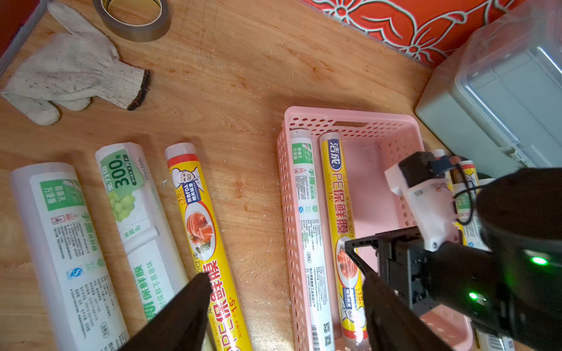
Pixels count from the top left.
Q1. In this picture, the shallow pink perforated plastic basket at (381, 138) is left of the gripper or right? Tell me briefly.
A1. Easy: right.

Q2. By how much should the gripper move forward to bring its tips level with the shallow pink perforated plastic basket at (381, 138)? Give it in cm. Tell me briefly.
A2. Around 32.7 cm forward.

